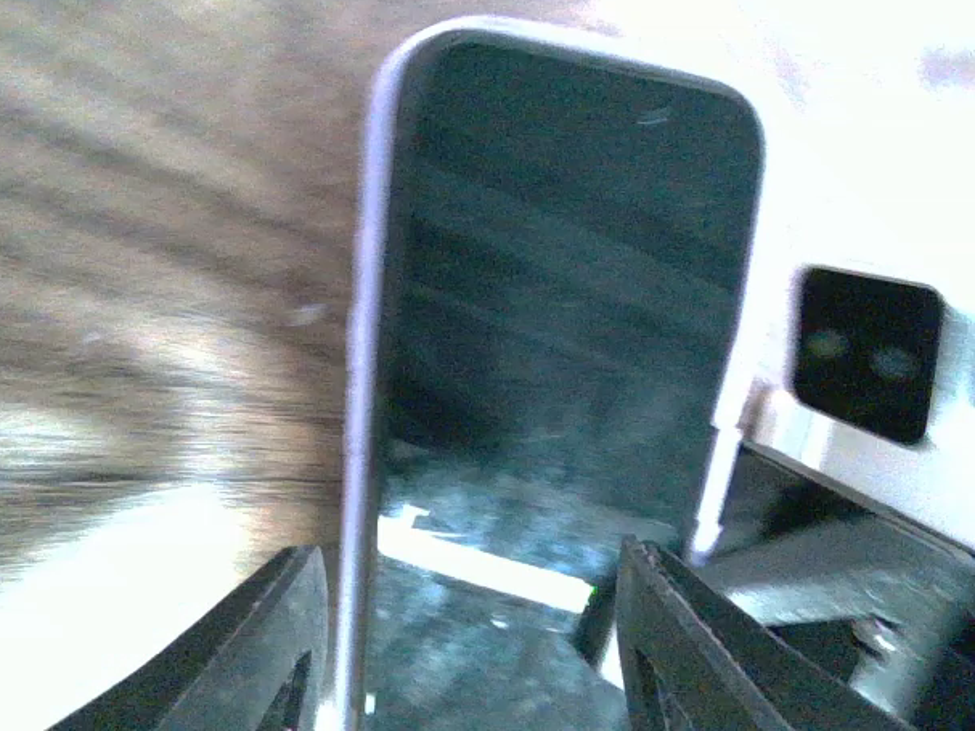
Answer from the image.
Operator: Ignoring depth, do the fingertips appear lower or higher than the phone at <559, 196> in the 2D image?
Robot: In the 2D image, the fingertips appear lower than the phone at <559, 196>.
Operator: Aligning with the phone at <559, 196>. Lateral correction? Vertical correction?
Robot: Shift 18 millimetres to the right and 46 millimetres up.
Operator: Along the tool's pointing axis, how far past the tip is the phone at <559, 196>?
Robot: 56 millimetres more.
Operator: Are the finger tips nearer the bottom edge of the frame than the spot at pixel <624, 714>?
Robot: No.
